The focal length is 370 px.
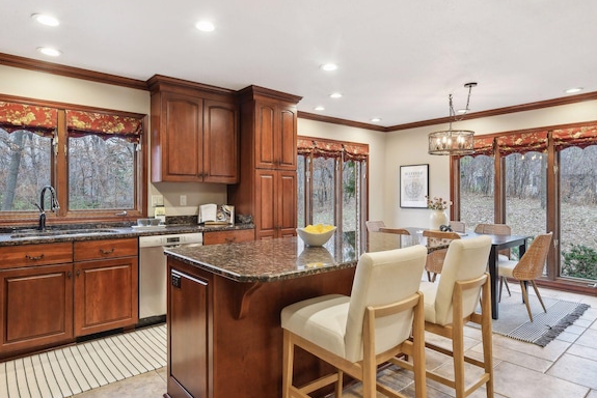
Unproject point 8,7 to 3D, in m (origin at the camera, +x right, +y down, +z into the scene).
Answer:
(-1.91, -1.26, 2.43)

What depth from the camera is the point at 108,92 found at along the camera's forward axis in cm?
380

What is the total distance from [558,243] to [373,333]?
4550mm

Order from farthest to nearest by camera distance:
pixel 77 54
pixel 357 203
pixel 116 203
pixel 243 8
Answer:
pixel 357 203, pixel 116 203, pixel 77 54, pixel 243 8

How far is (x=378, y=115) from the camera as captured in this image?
573 cm

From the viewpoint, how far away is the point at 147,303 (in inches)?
138

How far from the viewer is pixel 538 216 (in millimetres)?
5085

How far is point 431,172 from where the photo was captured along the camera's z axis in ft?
20.1

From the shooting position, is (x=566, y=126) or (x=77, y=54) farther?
(x=566, y=126)

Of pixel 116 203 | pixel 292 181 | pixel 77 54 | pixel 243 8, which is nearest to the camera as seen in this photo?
pixel 243 8

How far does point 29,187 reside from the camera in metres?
3.46

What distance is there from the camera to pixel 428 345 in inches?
99.2

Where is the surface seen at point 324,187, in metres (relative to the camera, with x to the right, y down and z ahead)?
(0.41, -0.19, 5.93)

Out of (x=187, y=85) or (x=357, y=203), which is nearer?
(x=187, y=85)

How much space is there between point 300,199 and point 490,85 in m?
2.85

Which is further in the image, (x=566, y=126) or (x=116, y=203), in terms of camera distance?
(x=566, y=126)

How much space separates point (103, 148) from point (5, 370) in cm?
215

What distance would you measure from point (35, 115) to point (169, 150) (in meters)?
1.20

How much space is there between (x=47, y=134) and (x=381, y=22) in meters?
3.13

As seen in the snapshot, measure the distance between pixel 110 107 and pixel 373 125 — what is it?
4164mm

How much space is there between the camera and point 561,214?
4936mm

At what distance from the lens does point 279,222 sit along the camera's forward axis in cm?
456

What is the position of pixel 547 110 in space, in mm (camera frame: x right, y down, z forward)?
(3229, -1151, 4904)
